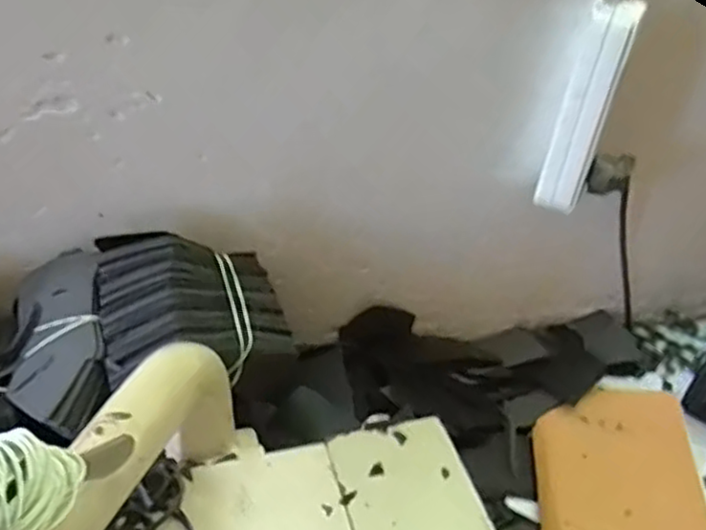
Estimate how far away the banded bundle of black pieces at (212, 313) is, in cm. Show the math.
Edge pixels: (98, 311), (283, 312)
Actual size ≈ 14.2 cm
Size in pixels = √((283 − 98)² + (312 − 311)²) = 185 px
Focal length ≈ 700 px
Distance = focal length × actual size ÷ size in pixels = 700 × 14.2 ÷ 185 = 53.7 cm
